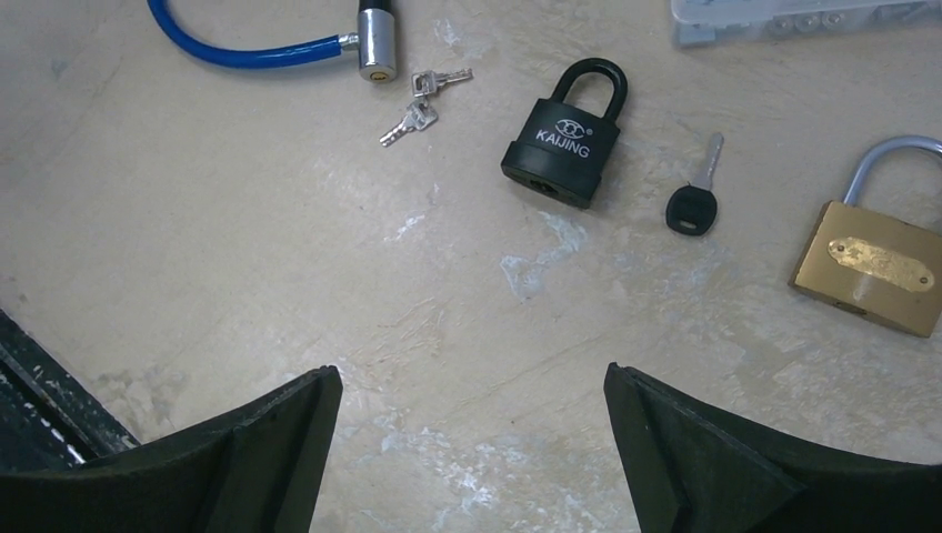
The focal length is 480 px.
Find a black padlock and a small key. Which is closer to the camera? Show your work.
Black padlock: pixel (560, 149), depth: about 27.3 cm
Small key: pixel (420, 117), depth: about 32.2 cm
Depths: 27.3 < 32.2
Answer: black padlock
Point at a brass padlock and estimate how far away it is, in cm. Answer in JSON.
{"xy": [868, 269], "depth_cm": 24.6}
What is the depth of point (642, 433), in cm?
11.7
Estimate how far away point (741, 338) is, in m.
0.268
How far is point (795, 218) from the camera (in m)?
0.270
